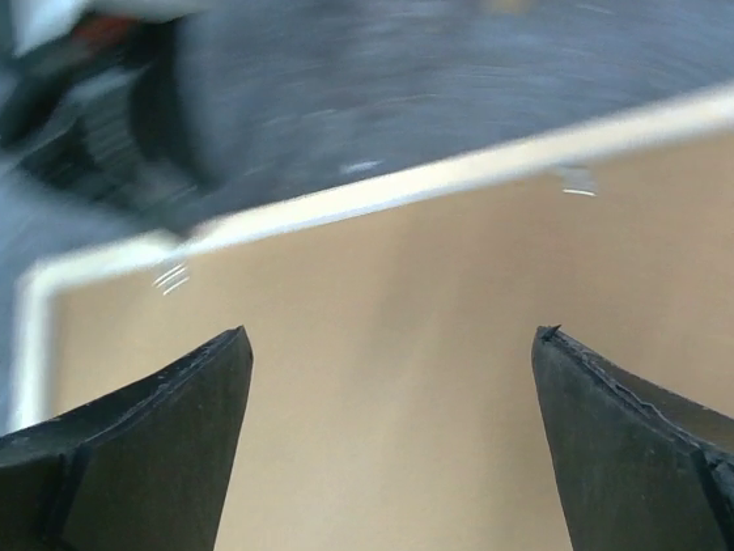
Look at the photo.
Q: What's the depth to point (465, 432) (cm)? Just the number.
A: 27.2
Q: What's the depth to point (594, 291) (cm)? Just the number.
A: 26.8
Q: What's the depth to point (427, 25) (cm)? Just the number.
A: 33.7
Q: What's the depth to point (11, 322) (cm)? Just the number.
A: 38.4
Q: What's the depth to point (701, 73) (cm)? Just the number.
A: 27.7
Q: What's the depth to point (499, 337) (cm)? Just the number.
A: 27.8
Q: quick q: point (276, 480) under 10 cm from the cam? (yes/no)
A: No
